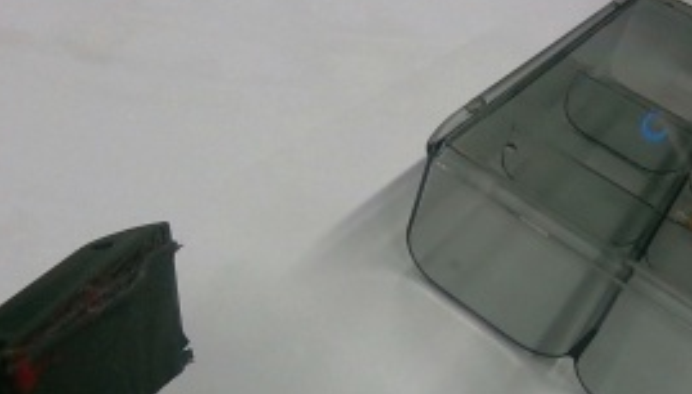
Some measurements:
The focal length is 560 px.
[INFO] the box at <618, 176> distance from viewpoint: 0.228 m
